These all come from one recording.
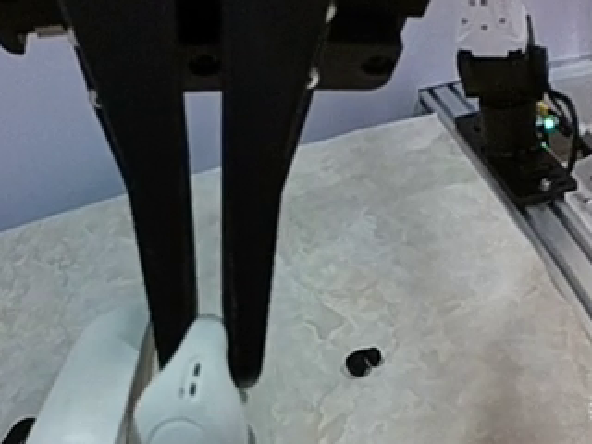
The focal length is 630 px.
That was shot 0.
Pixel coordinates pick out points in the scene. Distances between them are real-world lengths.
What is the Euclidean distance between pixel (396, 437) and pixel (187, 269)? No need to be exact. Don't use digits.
Three hundred fifty-one millimetres

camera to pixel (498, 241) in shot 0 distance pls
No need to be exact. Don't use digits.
Five hundred forty-eight millimetres

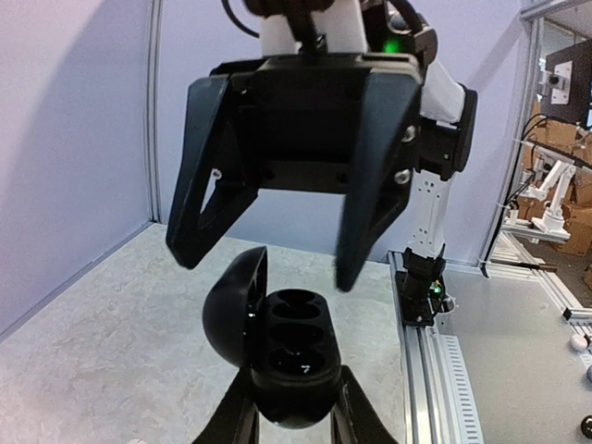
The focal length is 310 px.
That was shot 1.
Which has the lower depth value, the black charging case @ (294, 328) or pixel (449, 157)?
The black charging case @ (294, 328)

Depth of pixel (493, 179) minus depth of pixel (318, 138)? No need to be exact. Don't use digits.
Five hundred eighty-one millimetres

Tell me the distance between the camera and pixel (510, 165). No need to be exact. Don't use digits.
Six hundred ninety millimetres

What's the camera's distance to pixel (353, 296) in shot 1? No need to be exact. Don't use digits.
Six hundred seventy-one millimetres

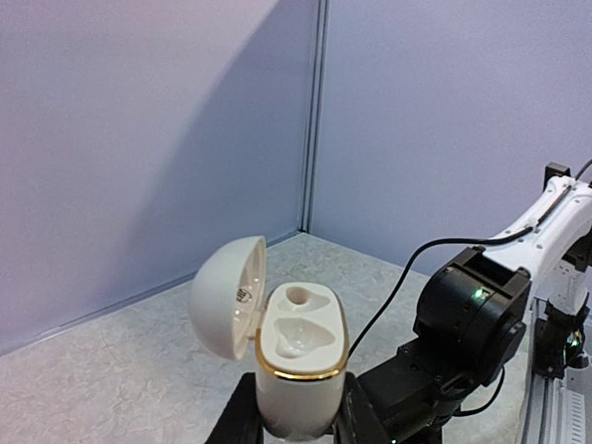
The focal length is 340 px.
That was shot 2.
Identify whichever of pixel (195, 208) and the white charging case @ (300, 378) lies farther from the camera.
Pixel (195, 208)

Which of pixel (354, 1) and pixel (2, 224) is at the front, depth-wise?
Pixel (2, 224)

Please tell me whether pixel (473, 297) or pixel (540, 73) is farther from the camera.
Pixel (540, 73)

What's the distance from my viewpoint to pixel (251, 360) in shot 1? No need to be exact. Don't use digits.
Seventy-nine millimetres

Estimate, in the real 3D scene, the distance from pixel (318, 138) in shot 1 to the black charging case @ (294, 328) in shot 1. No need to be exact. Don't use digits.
Ninety-two millimetres

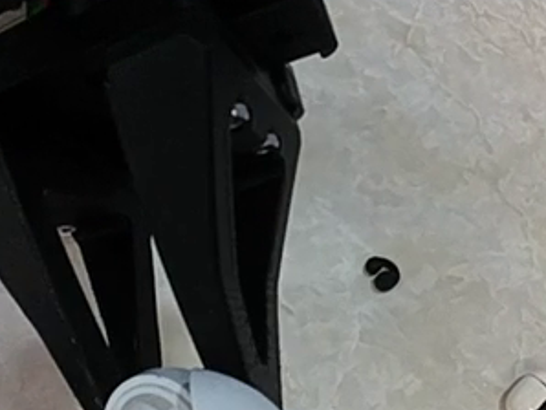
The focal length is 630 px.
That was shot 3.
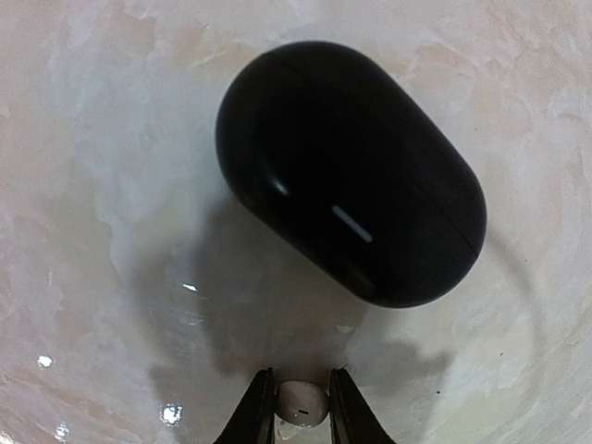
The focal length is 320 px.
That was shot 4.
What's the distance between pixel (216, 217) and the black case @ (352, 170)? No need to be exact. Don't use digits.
Forty millimetres

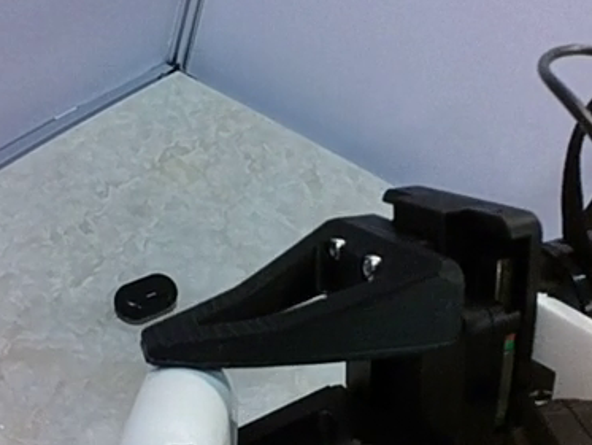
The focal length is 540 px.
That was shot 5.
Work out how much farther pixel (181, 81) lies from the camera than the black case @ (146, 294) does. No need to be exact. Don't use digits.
Three hundred fifty-one millimetres

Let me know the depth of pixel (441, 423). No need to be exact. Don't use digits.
One hundred forty-four millimetres

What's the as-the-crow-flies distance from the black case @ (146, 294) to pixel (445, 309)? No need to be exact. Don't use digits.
Four hundred twenty-three millimetres

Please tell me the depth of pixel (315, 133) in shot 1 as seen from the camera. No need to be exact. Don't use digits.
One hundred forty-six millimetres

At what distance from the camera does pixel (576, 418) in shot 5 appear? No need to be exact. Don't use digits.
Ninety-eight millimetres

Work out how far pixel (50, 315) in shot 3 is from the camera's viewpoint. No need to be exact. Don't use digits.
One hundred seventeen millimetres

